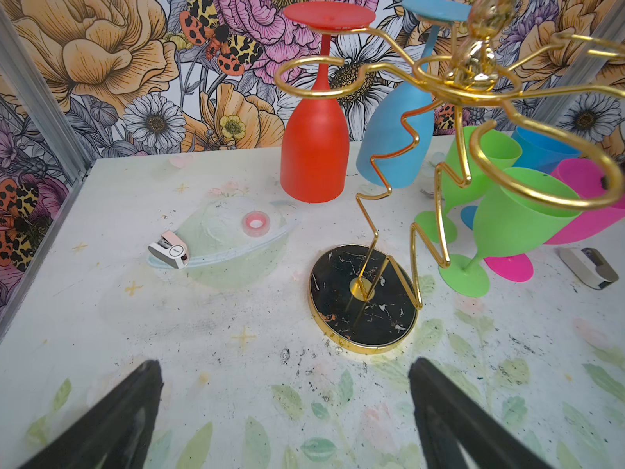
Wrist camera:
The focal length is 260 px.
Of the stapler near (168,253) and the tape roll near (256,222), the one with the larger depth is the tape roll.
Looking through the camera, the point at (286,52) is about 0.520 m away.
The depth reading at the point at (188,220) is 0.464 m.
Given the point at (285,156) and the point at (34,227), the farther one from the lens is the point at (34,227).
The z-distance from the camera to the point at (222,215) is 0.480 m.
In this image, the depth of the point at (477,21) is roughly 0.161 m.
